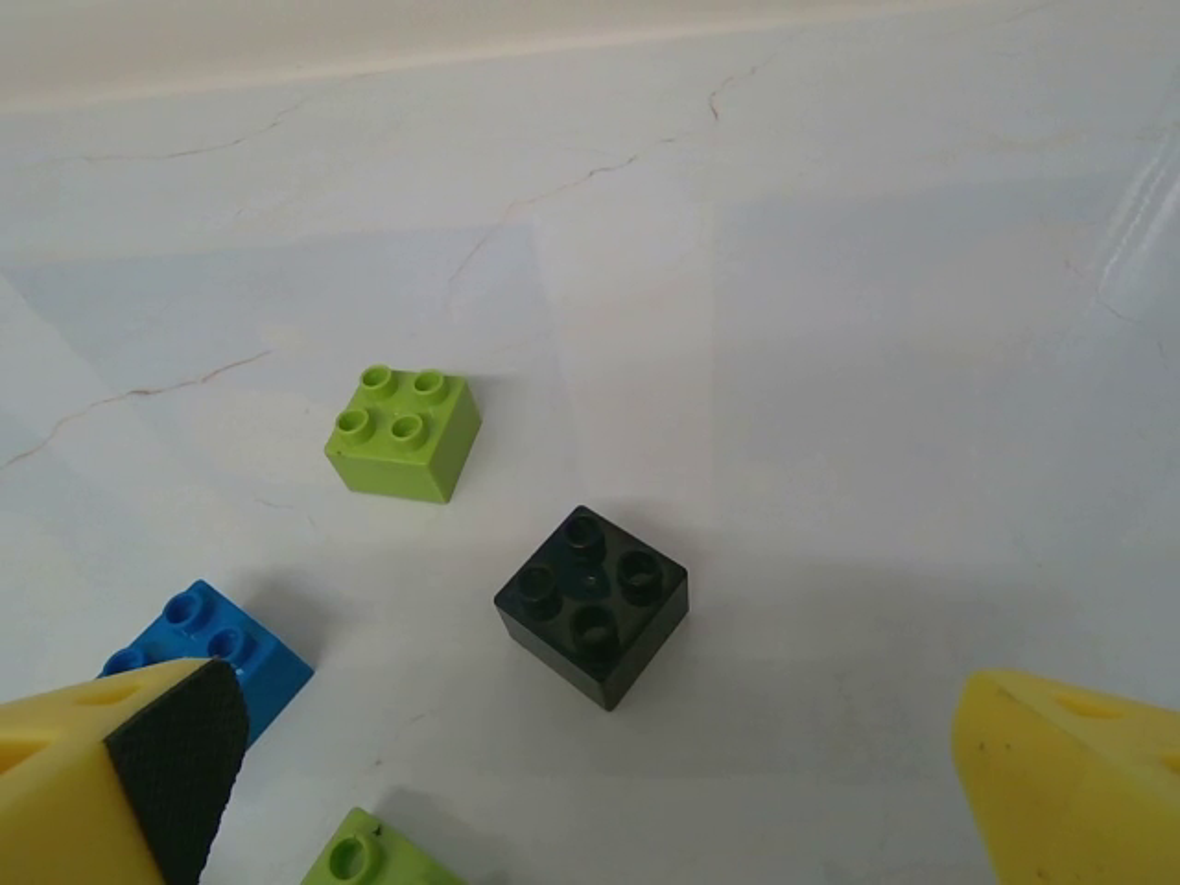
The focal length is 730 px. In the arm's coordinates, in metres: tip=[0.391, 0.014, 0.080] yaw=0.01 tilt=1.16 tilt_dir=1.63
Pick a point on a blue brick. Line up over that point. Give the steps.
Blue brick: pixel (198, 625)
Spot straight below the gripper: (633, 821)
Error right in the image ~ -0.097 m
Error up in the image ~ 0.037 m
Image right, in the arm's axes = (cos(yaw), sin(yaw)) = (cos(0.01), sin(0.01)) = (1.000, 0.010)
Image up, in the arm's axes = (-sin(yaw), cos(yaw)) = (-0.010, 1.000)
Move = error right * image right + error up * image up = -0.097 * (1.000, 0.010) + 0.037 * (-0.010, 1.000) = (-0.097, 0.036) m
Target = tip + move = (0.391, 0.014) + (-0.097, 0.036) = (0.294, 0.050) m
Distance to move = sqrt((-0.097)**2 + 0.036**2) = 0.103 m
Lined up already (within 0.02 m)? 0.103 >= 0.02, so no
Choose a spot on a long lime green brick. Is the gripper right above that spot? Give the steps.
Long lime green brick: pixel (408, 428)
Spot straight below the gripper: (633, 821)
Error right in the image ~ -0.057 m
Error up in the image ~ 0.094 m
Image right, in the arm's axes = (cos(yaw), sin(yaw)) = (cos(0.01), sin(0.01)) = (1.000, 0.010)
Image up, in the arm's axes = (-sin(yaw), cos(yaw)) = (-0.010, 1.000)
Move = error right * image right + error up * image up = -0.057 * (1.000, 0.010) + 0.094 * (-0.010, 1.000) = (-0.058, 0.093) m
Target = tip + move = (0.391, 0.014) + (-0.058, 0.093) = (0.333, 0.107) m
Distance to move = sqrt((-0.058)**2 + 0.093**2) = 0.110 m
Lined up (within 0.02 m)? 0.110 >= 0.02, so no
